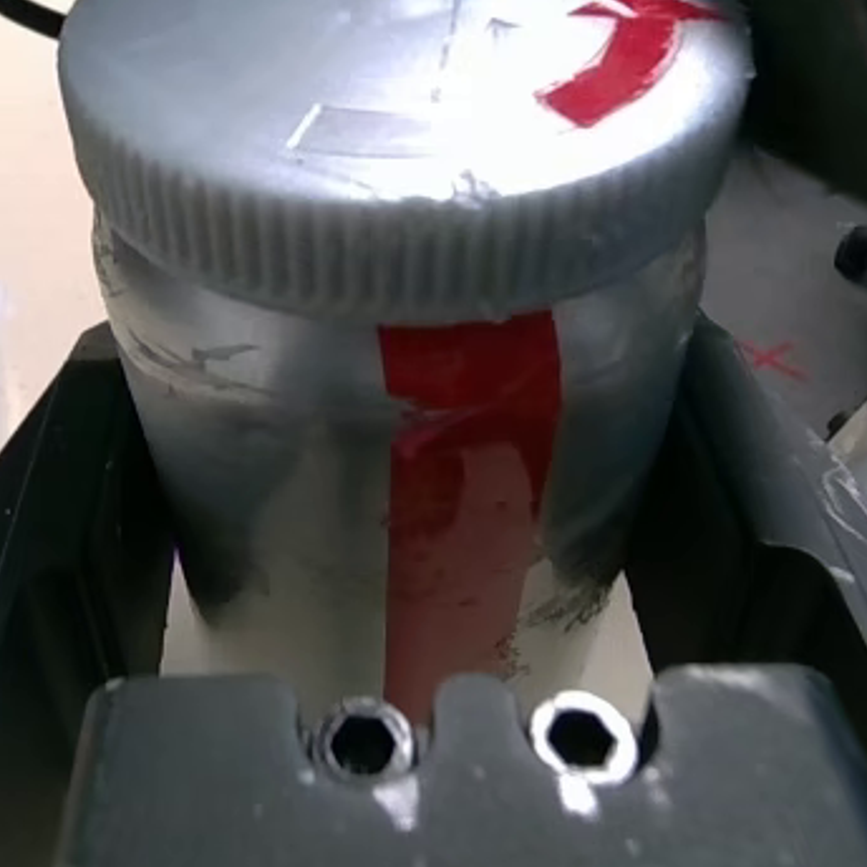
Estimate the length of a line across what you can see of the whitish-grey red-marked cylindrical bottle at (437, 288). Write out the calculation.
Real size ≈ 5.2 cm
Endpoints: (120, 344), (701, 243)
Size in the image = √((701 − 120)² + (344 − 243)²) = 590 px
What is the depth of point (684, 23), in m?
0.081
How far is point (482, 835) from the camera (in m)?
0.061
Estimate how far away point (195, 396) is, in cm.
8.6
